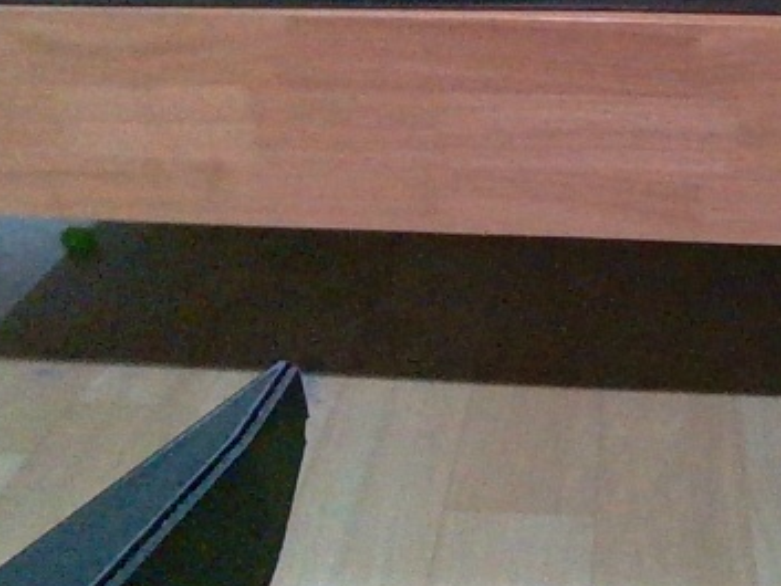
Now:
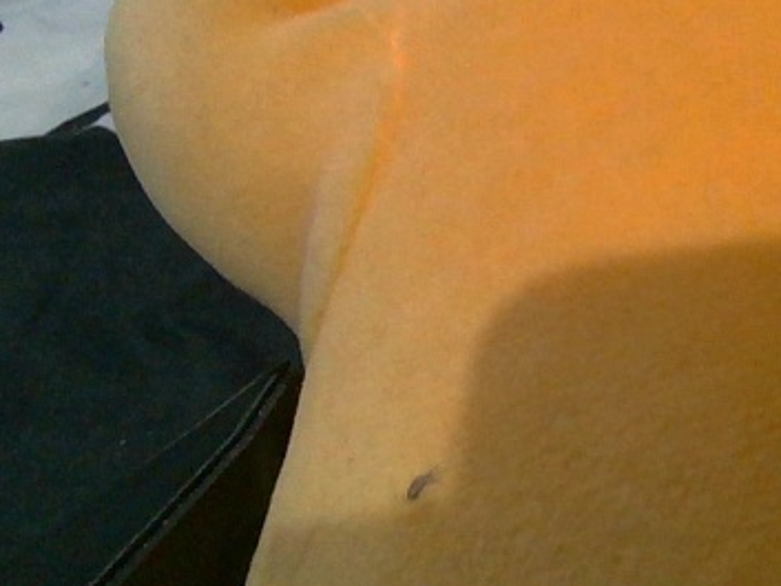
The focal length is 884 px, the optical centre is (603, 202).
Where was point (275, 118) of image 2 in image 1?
out of view
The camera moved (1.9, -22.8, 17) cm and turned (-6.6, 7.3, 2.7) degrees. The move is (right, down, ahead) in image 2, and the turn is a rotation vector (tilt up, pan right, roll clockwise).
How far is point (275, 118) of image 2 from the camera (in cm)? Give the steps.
Same point in image 1: out of view, so can't triangulate
Depth by eye ≈ 10.1 cm
